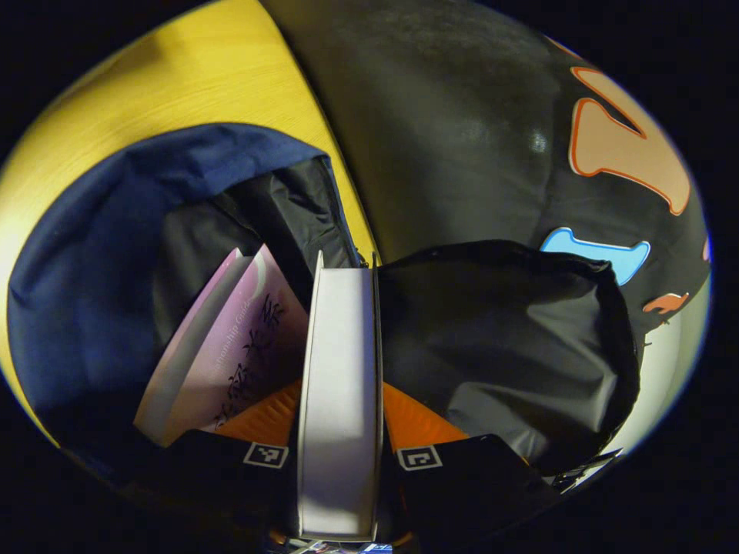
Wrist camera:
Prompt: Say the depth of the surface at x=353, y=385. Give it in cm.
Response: 10.3 cm

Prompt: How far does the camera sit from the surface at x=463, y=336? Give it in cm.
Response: 16.7 cm

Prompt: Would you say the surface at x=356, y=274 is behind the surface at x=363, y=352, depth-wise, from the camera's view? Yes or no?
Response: Yes

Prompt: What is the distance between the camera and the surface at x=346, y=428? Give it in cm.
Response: 8.7 cm

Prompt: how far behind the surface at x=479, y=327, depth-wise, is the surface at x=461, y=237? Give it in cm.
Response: 24.9 cm

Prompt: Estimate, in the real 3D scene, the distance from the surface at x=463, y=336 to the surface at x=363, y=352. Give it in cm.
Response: 8.9 cm

